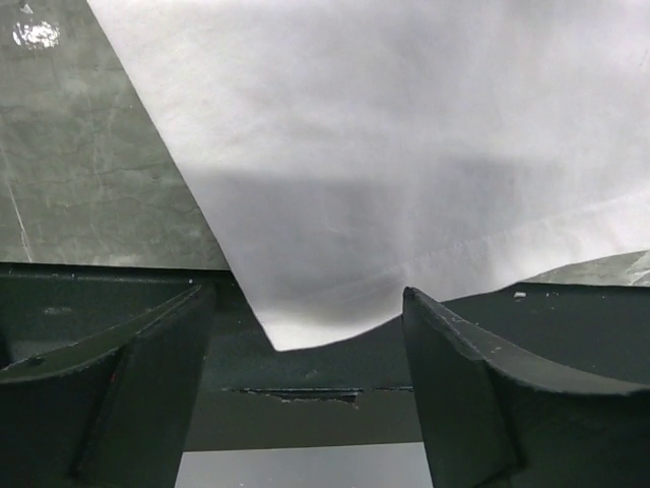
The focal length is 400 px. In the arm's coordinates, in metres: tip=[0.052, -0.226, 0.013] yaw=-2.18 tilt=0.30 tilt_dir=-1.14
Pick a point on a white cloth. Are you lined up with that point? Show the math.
White cloth: pixel (367, 147)
Spot straight below the gripper: (306, 282)
Offset right in the picture ≈ 0.020 m
Offset up in the picture ≈ 0.053 m
Picture right, in the arm's axes = (cos(yaw), sin(yaw)) = (cos(-2.18), sin(-2.18)) = (-0.572, -0.820)
Picture up, in the arm's axes = (-sin(yaw), cos(yaw)) = (0.820, -0.572)
Move = offset right · picture right + offset up · picture up = 0.020 · (-0.572, -0.820) + 0.053 · (0.820, -0.572) = (0.032, -0.047) m
Goal = tip + move = (0.052, -0.226) + (0.032, -0.047) = (0.084, -0.273) m
Distance to move = √(0.032² + (-0.047)²) = 0.057 m
Lined up (within 0.02 m)? 0.057 ≥ 0.02, so no
